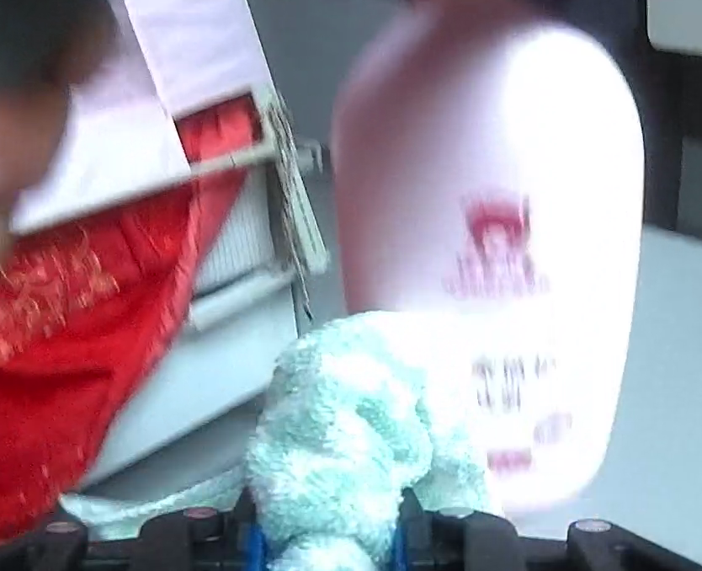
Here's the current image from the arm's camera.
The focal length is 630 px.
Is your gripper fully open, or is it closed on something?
It is closed on something soft.

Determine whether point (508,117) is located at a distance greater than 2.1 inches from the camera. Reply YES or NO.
YES

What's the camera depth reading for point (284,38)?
roughly 106.4 inches

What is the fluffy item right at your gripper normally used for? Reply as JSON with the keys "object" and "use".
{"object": "towel", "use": "drying or wiping things"}

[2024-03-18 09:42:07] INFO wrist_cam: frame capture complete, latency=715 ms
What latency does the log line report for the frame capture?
715 ms

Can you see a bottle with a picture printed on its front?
Yes, there is a pale bottle with a reddish picture on its front.

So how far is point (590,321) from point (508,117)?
roughly 2.1 inches

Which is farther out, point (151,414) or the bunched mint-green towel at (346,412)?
point (151,414)

